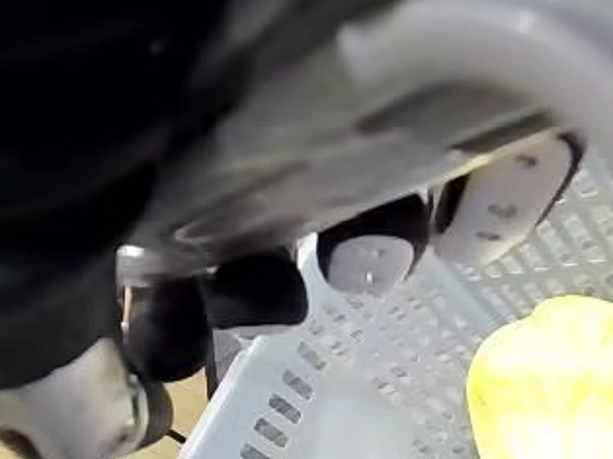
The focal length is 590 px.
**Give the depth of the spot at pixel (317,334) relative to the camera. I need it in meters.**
0.288 meters

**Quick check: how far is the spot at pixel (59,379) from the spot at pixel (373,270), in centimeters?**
6.3 centimeters

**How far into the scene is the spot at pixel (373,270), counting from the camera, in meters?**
0.117 meters

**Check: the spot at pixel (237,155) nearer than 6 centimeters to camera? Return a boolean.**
false

